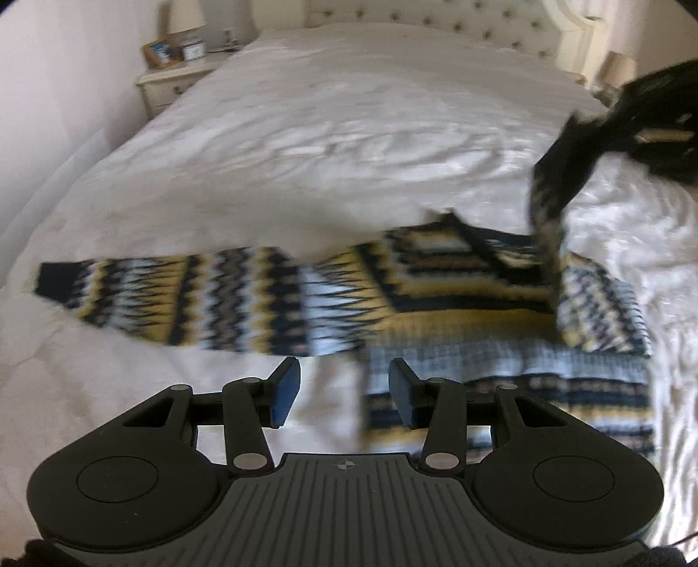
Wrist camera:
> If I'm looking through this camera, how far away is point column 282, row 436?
The distance from the camera to point column 282, row 436 is 252 mm.
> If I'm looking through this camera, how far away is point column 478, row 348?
The distance from the camera to point column 478, row 348 is 300 mm.
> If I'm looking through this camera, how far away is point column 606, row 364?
The distance from the camera to point column 606, row 364 is 289 mm.
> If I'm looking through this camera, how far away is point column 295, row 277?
The distance from the camera to point column 295, row 277 is 314 mm.
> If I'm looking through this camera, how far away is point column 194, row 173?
The distance from the camera to point column 194, row 173 is 449 mm.
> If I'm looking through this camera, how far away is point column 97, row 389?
The distance from the camera to point column 97, row 389 is 241 mm.
